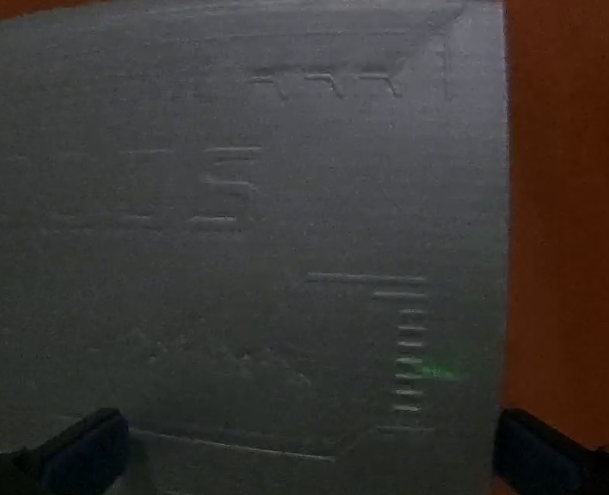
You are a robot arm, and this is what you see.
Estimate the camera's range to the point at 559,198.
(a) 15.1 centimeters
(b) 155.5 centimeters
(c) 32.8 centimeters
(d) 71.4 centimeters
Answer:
c
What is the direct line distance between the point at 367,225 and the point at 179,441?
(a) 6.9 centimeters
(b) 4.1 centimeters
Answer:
a
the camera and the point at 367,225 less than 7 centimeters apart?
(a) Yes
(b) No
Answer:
b
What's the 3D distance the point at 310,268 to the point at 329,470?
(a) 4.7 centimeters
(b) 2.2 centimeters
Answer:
a
